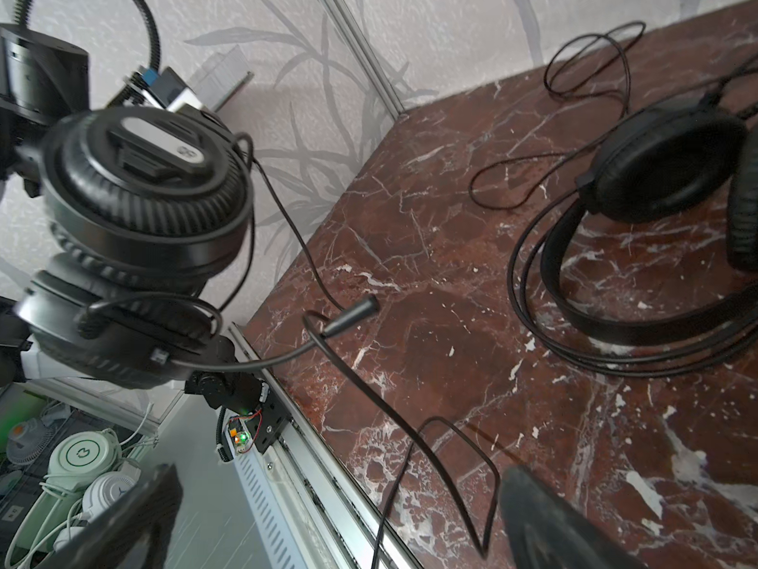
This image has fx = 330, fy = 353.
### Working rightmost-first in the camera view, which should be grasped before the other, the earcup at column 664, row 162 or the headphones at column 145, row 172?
the earcup

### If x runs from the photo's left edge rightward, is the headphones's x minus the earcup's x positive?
no

